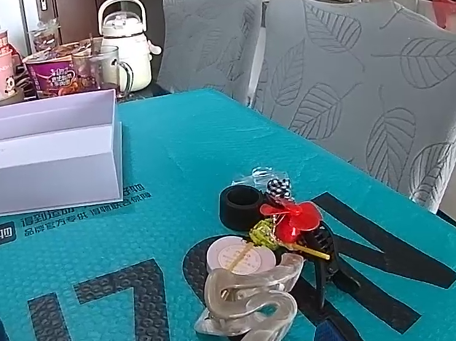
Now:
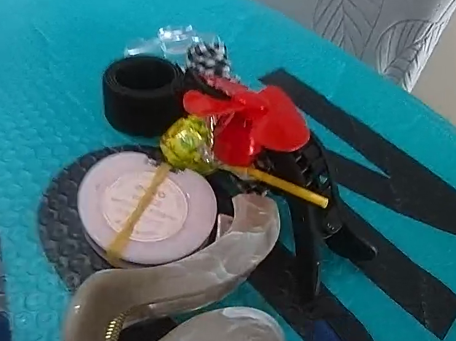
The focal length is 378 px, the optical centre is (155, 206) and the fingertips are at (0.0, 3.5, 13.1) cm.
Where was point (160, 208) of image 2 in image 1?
[247, 261]
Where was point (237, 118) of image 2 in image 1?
[286, 217]
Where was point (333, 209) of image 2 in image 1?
[333, 262]
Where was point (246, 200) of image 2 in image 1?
[287, 255]
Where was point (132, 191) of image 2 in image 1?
[233, 253]
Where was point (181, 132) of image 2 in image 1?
[260, 226]
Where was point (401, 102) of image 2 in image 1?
[405, 207]
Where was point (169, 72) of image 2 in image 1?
[256, 195]
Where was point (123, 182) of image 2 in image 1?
[229, 249]
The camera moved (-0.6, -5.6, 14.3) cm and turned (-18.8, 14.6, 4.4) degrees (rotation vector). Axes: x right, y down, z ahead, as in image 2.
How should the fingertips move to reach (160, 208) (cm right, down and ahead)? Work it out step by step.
In image 1: (247, 261)
Lens distortion: small
With the camera's turn undone = (247, 261) rotated by (18.8, -14.6, -4.4) degrees = (148, 132)
Disparity in y = 132 - 208 = -76 px
Pixels from centre = 132 - 206 = -74 px
Depth = (focal length × move down - pixels from centre × move ahead) / disparity = (378 × (-5.6) - (-74) × 14.3) / (-76) = (-2116.8 - (-1058.2)) / (-76) = -1058.6 / (-76) = 13.9 cm
Right of the camera = (x - centre x) × depth / focal length = (160 - 155) × 13.9 / 378 = 0.2 cm
Down from the camera = (y - centre y) × depth / focal length = (208 - 206) × 13.9 / 378 = 0.1 cm
From the fingertips = (right, down, depth) - fingertips = (0.2, 0.1, 13.9) - (0.0, 3.5, 13.1) = (0.2, -3.4, 0.8) cm
If I closed now, would that point be between the fingertips? no
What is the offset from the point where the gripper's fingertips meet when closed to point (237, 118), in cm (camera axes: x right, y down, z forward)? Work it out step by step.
In image 1: (286, 217)
Lens distortion: too large to triangulate
Estimated depth ≈ 13.6 cm
Right of the camera ≈ 3.1 cm
Down from the camera ≈ -3.3 cm
From the fingertips = (right, down, depth) - fingertips = (3.1, -3.3, 13.6) - (0.0, 3.5, 13.1) = (3.1, -6.8, 0.5) cm
If I closed now, would that point be between the fingertips? no
